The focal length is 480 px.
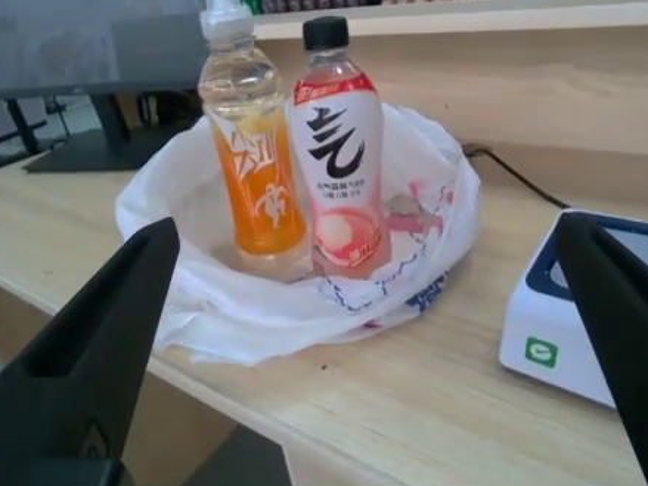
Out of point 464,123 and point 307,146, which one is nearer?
point 307,146

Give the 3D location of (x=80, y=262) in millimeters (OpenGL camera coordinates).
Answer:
(-257, -21, -514)

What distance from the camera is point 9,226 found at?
24.05 inches

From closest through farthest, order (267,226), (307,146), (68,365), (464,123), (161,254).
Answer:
1. (68,365)
2. (161,254)
3. (307,146)
4. (267,226)
5. (464,123)

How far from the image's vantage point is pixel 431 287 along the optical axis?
0.381 m

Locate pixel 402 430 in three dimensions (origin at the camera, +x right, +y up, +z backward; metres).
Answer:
(0.048, -0.114, -0.290)

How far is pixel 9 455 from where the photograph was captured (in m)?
0.062

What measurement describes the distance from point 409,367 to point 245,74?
25.5cm

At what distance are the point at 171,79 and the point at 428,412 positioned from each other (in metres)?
0.644

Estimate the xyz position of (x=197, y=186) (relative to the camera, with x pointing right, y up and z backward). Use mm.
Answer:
(-118, 52, -454)

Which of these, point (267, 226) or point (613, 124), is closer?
point (267, 226)

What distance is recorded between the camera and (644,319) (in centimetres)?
8.3

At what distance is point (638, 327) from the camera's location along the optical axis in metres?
0.084

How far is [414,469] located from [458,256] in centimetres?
17.5

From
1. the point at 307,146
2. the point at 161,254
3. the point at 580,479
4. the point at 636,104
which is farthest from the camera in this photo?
the point at 636,104

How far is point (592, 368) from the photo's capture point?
274 millimetres

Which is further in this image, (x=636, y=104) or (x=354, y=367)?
(x=636, y=104)

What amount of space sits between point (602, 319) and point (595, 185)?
49.4cm

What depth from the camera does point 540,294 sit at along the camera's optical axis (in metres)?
0.289

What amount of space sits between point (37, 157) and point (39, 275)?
1.457ft

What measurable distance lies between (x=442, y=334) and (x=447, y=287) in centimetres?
5.7

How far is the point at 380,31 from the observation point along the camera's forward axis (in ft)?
1.862

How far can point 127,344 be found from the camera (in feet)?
0.290
